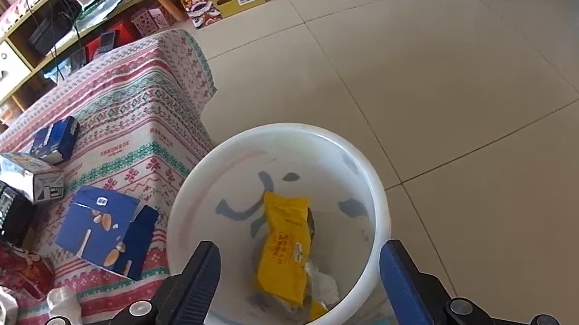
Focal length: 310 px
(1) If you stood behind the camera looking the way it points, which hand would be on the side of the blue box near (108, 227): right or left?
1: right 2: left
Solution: 2: left
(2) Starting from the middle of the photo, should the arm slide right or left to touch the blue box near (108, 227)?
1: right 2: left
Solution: 2: left
